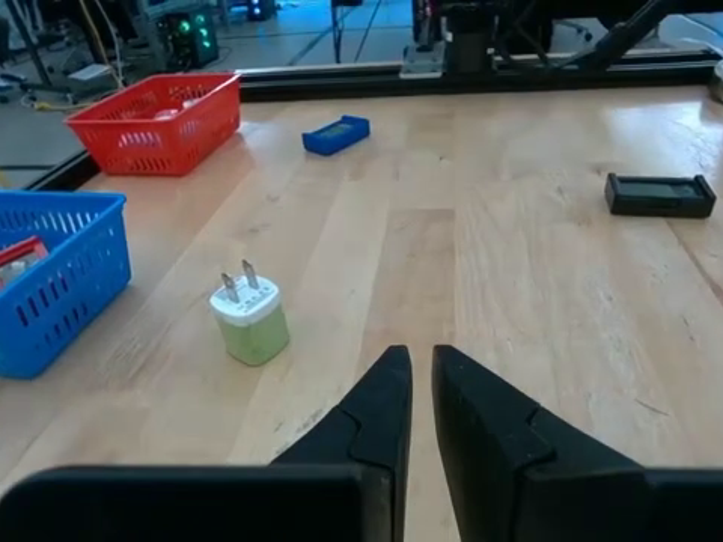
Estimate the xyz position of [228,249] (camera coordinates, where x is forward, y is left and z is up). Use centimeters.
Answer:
(34.4, 9.3, 1.5)

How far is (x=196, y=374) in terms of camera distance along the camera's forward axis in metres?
0.25

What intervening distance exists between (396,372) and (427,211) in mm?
283

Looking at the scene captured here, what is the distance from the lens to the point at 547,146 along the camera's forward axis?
1.426 feet

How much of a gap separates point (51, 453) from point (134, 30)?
14.961ft

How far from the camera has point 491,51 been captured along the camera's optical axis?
0.58 m

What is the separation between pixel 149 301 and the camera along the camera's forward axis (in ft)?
0.99

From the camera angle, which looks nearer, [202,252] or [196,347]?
[196,347]

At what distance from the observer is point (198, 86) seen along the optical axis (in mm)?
538

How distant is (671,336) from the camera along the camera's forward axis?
23.7cm

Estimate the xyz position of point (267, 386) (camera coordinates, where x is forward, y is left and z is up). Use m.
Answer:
(0.237, 0.046, -0.056)

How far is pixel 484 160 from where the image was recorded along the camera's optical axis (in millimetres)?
423

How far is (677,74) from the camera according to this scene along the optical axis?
531 millimetres

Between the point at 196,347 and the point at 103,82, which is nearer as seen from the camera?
the point at 196,347

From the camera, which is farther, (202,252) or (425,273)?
(202,252)

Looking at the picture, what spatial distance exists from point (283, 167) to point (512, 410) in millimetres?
407

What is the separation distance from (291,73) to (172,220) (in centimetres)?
34.7
